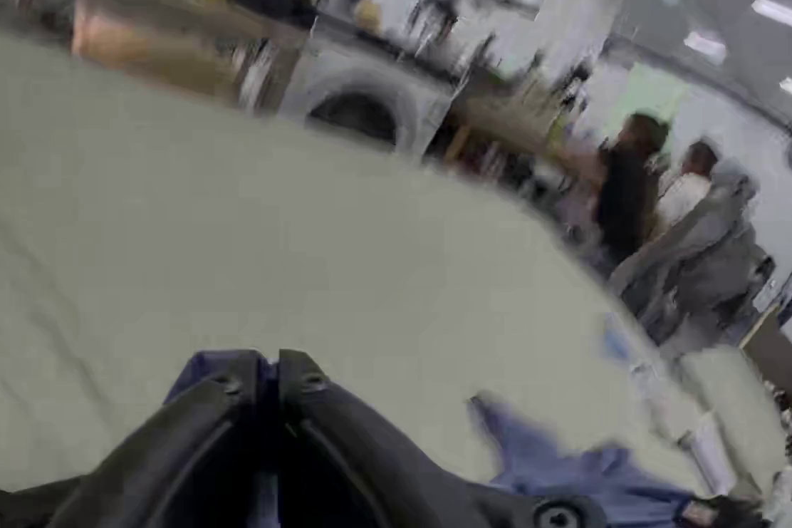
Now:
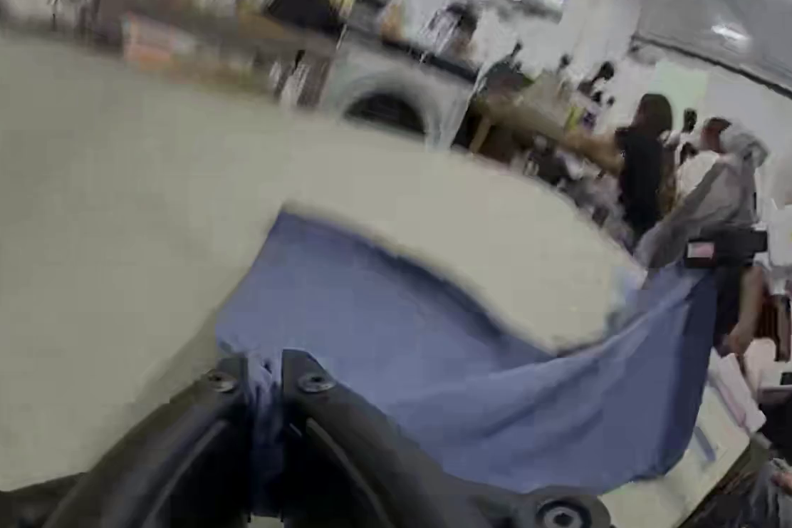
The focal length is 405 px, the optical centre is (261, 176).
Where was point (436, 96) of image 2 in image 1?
[413, 99]
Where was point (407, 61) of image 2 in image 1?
[383, 58]
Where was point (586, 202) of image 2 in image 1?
[562, 220]
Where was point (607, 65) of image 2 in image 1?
[581, 68]
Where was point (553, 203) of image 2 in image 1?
[532, 227]
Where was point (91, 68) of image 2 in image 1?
[14, 60]
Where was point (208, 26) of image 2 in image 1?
[159, 8]
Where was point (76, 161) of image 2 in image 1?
out of view
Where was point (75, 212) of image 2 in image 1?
out of view
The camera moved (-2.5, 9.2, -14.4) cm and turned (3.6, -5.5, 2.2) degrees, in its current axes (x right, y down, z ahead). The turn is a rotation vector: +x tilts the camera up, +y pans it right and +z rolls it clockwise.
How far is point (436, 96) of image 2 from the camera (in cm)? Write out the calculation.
In image 1: (413, 99)
Lens distortion: too large to triangulate
Estimated depth: about 145.6 cm
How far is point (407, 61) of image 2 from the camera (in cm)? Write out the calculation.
In image 1: (383, 58)
Lens distortion: too large to triangulate
Estimated depth: about 140.5 cm
